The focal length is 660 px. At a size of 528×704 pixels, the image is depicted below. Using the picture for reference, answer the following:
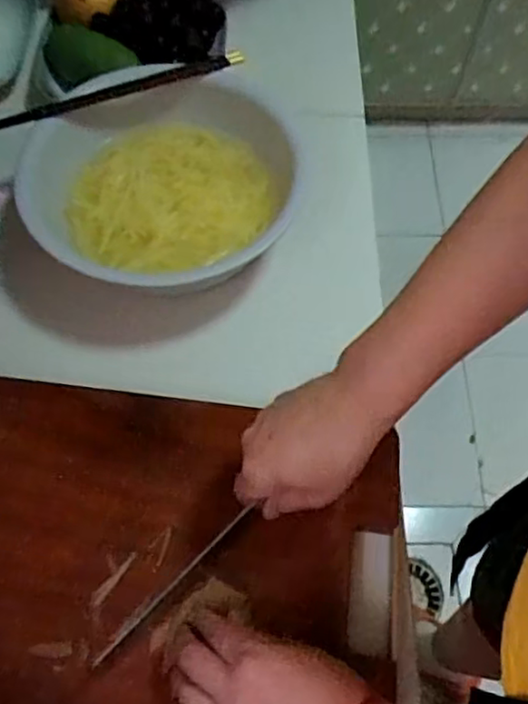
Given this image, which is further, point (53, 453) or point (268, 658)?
point (53, 453)

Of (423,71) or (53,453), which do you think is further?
(423,71)

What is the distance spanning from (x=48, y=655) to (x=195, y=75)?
508 millimetres

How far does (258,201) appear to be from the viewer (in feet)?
2.050

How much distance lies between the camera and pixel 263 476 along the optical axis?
0.406m

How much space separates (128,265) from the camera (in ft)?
1.911

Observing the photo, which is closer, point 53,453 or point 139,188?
point 53,453

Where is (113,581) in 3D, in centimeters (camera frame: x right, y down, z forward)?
(-10.8, 16.5, 47.1)

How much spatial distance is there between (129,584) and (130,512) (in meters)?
0.052

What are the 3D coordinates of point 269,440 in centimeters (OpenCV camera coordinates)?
(0.4, 5.5, 41.3)

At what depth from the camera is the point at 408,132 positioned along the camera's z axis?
5.769ft

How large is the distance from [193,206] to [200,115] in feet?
0.330

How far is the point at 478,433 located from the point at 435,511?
185 mm

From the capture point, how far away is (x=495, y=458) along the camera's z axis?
134.1cm

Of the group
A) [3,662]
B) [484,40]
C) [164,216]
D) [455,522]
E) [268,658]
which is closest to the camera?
[268,658]

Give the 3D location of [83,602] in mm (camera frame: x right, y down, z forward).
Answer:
(-128, 177, 463)

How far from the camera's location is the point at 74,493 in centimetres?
50.5

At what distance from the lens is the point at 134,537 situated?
0.486 meters

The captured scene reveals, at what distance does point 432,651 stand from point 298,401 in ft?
2.819

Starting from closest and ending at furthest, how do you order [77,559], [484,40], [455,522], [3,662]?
[3,662] → [77,559] → [455,522] → [484,40]

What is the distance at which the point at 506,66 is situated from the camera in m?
1.565

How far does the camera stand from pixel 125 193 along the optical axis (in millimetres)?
623

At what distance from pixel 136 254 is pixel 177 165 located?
113 mm
